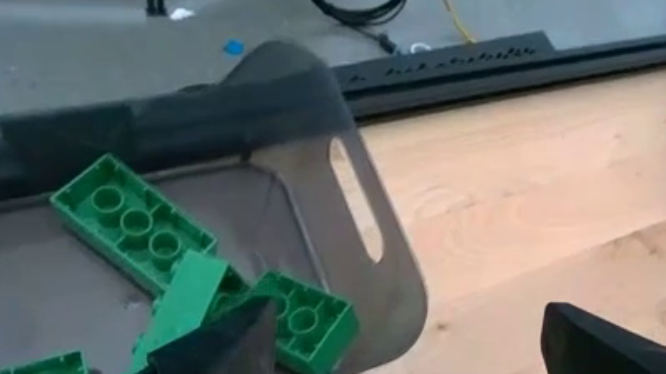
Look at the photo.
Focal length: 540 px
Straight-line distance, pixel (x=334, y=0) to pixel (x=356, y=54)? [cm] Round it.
about 16 cm
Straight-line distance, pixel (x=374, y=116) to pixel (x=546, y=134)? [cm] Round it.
about 12 cm
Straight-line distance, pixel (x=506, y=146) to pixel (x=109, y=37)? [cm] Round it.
about 121 cm
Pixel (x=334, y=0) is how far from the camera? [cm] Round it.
about 151 cm
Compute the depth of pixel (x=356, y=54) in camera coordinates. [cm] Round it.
about 147 cm
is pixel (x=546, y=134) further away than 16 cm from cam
yes
